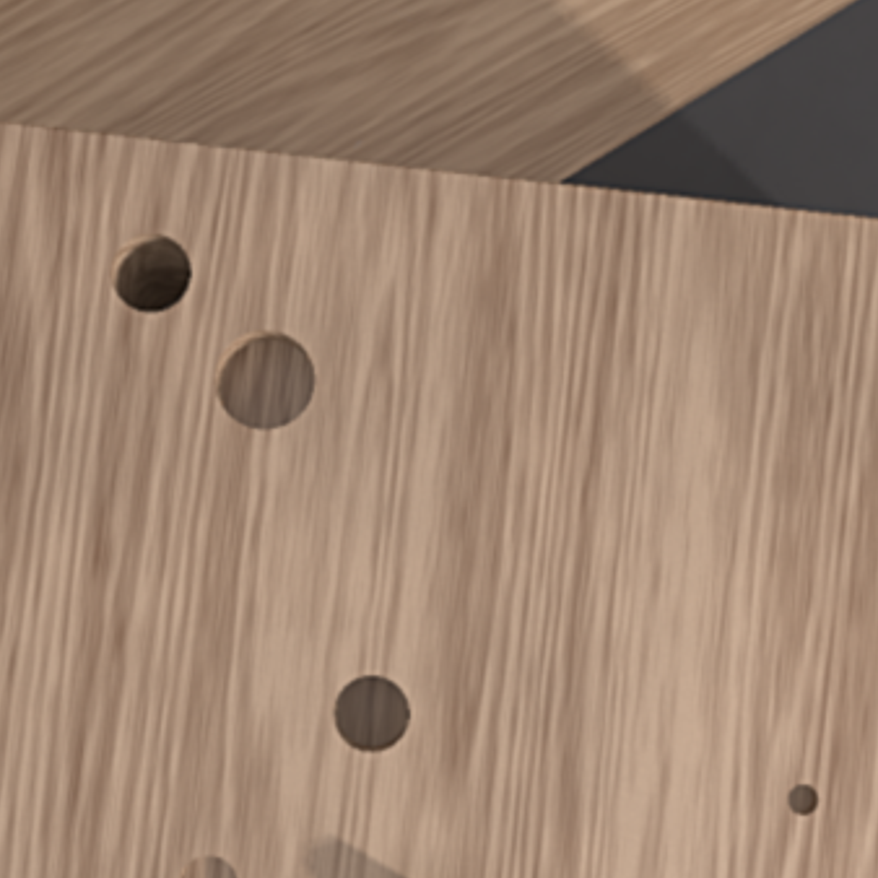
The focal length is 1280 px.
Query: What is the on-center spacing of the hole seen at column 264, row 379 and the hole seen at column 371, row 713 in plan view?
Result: 7.0 cm.
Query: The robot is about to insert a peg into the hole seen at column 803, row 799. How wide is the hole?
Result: 0.6 cm.
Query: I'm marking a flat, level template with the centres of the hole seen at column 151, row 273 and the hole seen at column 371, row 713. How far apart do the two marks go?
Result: 9.9 cm.
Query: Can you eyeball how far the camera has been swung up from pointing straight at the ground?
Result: 9°.
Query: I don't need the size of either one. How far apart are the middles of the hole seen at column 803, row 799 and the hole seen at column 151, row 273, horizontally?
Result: 16.7 cm.
